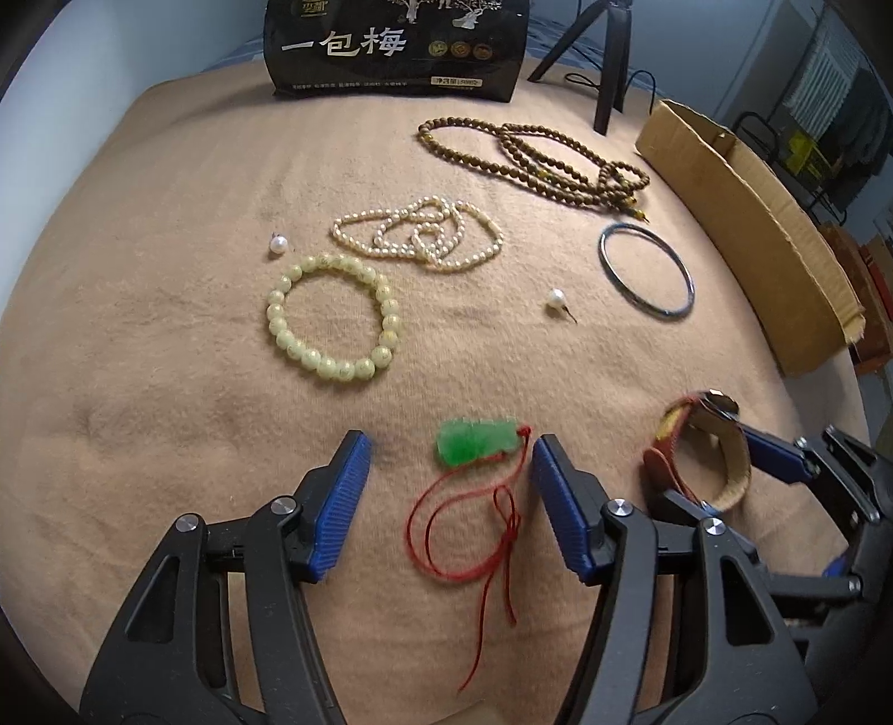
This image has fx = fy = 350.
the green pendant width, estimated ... 0.016 m
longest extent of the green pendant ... 0.032 m
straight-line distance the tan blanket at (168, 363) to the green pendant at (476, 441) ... 0.142 m
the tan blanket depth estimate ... 0.120 m
